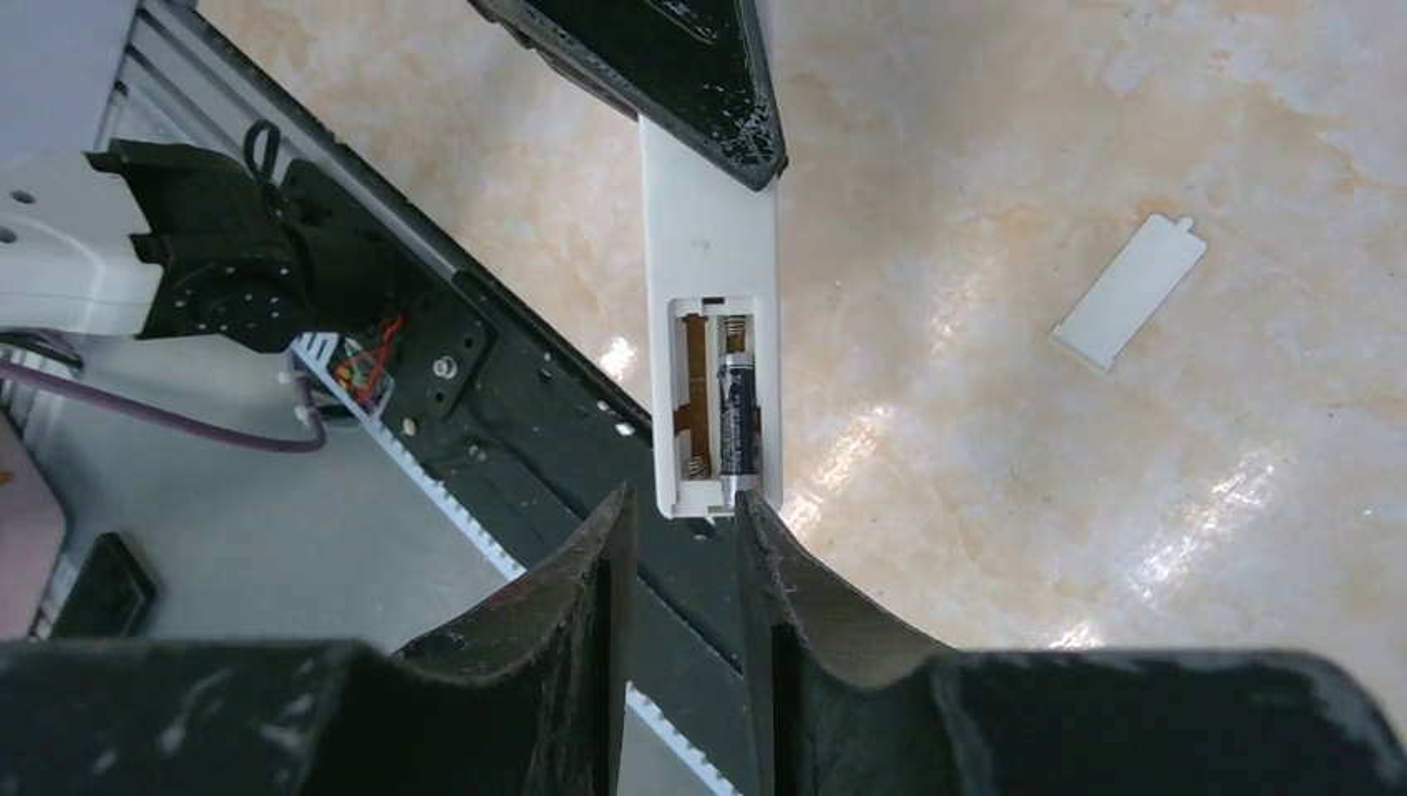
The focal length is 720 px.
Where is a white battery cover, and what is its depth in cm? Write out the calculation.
Pixel: (1129, 296)
Endpoints: (1107, 268), (1155, 308)
Size in the image = √((1155 - 1107)² + (308 - 268)²) = 62 px
Actual size ≈ 2.5 cm
Distance from the camera = focal length × actual size / size in the image = 720 × 2.5 / 62 = 29.0 cm
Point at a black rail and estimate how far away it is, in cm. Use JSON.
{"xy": [548, 448], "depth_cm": 41.1}
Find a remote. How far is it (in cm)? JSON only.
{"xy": [712, 232], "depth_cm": 18.6}
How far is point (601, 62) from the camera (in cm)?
16.5
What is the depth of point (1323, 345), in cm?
26.3
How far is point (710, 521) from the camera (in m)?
0.374
